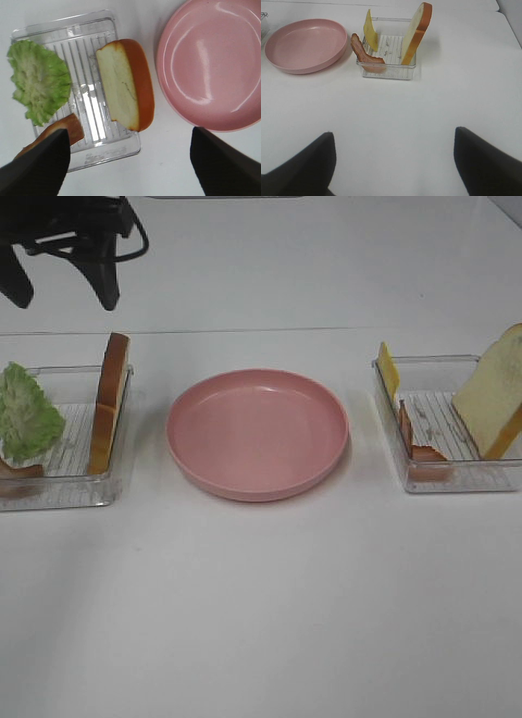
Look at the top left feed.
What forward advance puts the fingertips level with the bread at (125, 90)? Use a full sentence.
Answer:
Measured along the approach axis, the fingertips are short of the bread at (125, 90) by 9.4 centimetres.
